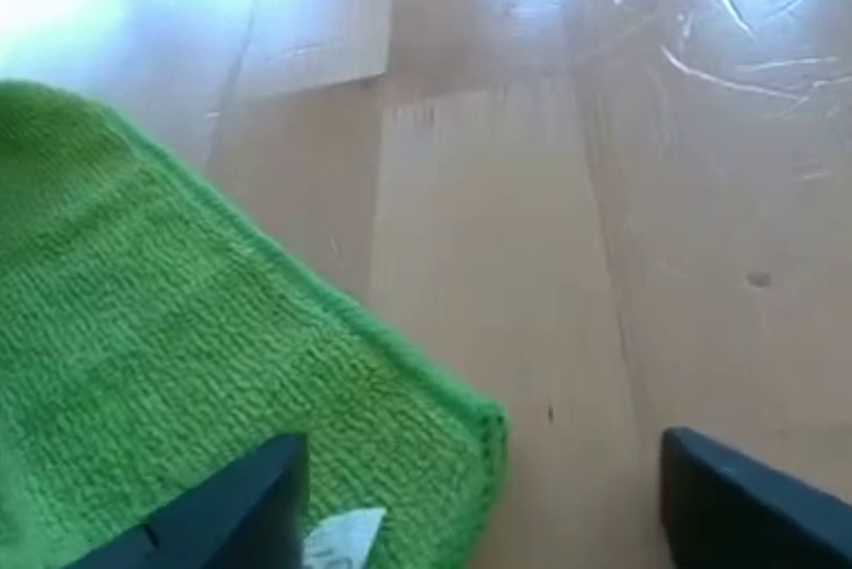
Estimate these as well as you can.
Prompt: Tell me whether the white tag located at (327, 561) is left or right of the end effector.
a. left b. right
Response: a.

